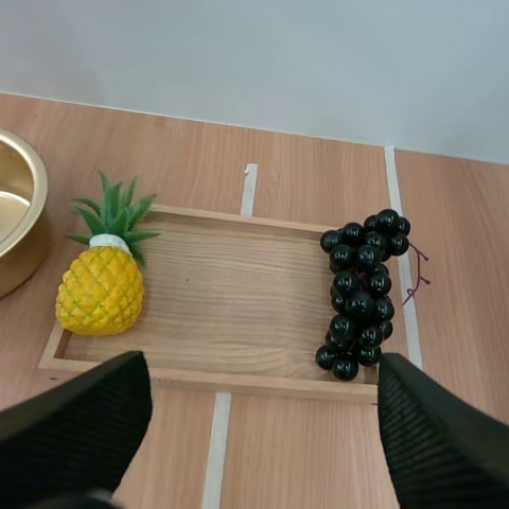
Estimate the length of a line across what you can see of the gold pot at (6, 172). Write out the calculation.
Physical size ≈ 13.0 cm
Edges: (8, 133), (8, 292)
Apparent size = 292 - 133 = 159 px
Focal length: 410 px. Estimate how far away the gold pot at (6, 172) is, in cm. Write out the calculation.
Distance from the camera = focal length * physical size / apparent size = 410 * 13.0 / 159 = 33.5 cm
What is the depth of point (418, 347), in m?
0.377
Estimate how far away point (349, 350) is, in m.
0.322
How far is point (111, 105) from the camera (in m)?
0.470
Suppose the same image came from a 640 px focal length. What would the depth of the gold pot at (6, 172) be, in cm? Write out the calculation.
Distance from the camera = focal length * physical size / apparent size = 640 * 13.0 / 159 = 52.3 cm
